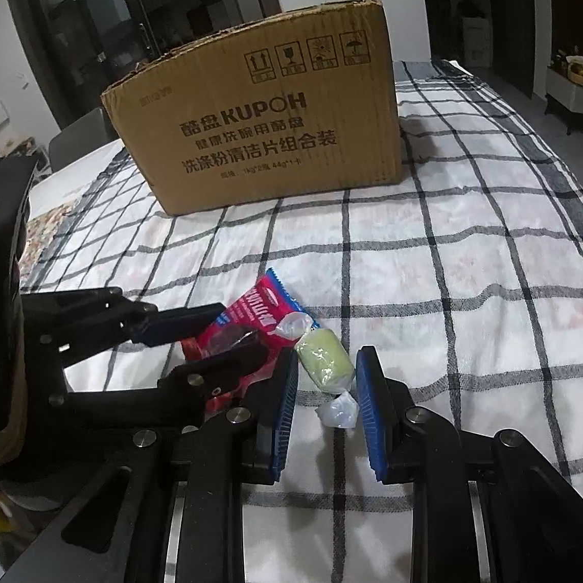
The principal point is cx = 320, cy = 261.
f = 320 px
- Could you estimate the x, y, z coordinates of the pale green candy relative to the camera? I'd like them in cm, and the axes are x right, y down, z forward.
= (-0.1, 3.4, 12.2)
